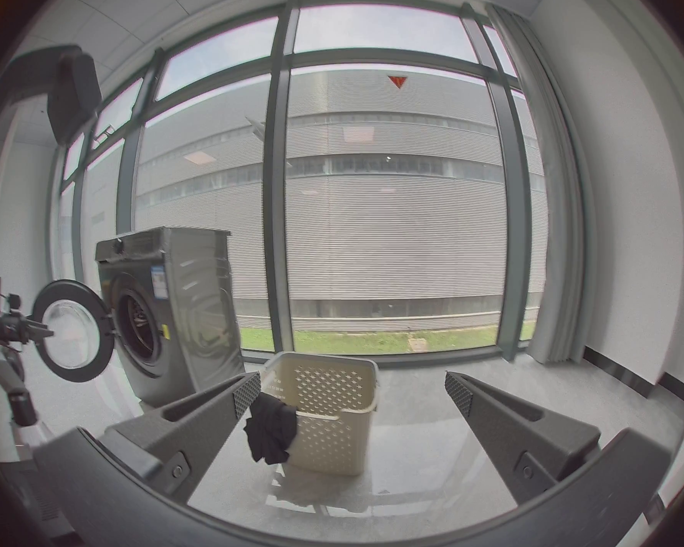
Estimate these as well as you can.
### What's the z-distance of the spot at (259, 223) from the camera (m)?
1.131 meters

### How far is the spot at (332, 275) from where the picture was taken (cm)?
115.8 centimeters

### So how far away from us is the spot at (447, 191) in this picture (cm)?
104.0 centimeters

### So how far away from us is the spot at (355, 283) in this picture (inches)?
45.6 inches

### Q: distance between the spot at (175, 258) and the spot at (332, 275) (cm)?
78.9 centimeters

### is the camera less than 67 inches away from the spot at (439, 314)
yes

